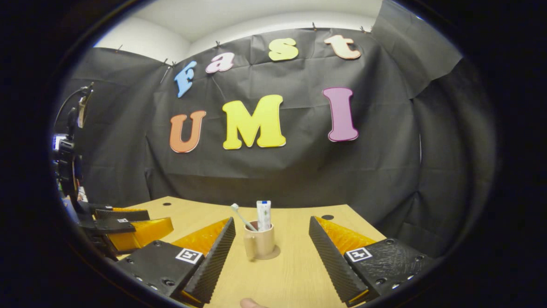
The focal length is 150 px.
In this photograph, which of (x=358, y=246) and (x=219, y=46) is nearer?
(x=358, y=246)

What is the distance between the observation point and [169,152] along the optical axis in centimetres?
88.9

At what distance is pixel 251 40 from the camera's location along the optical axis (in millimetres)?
895

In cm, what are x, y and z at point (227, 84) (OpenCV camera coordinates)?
(-31.0, -53.9, 87.6)

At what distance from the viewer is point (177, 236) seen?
36.0 centimetres

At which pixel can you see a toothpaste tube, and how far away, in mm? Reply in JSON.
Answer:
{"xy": [263, 214], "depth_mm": 339}

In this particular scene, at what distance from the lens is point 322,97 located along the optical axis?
27.69 inches

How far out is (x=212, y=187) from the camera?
2.566 feet

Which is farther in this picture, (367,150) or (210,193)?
(210,193)

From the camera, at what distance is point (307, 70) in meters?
0.764

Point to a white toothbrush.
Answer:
(242,216)

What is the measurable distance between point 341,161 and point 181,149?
0.974 meters

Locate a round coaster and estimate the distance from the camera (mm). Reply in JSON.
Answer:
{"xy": [274, 253], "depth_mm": 330}

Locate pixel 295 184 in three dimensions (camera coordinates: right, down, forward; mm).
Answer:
(108, 173, 717)

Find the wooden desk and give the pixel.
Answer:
[295,279]

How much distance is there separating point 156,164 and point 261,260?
1.098m

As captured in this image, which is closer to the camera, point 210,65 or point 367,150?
point 367,150

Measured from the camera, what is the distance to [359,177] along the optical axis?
63.2cm

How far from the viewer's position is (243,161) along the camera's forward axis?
30.74 inches

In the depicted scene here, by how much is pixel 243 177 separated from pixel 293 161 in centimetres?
27.5

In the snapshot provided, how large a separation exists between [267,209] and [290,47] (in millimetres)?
1151
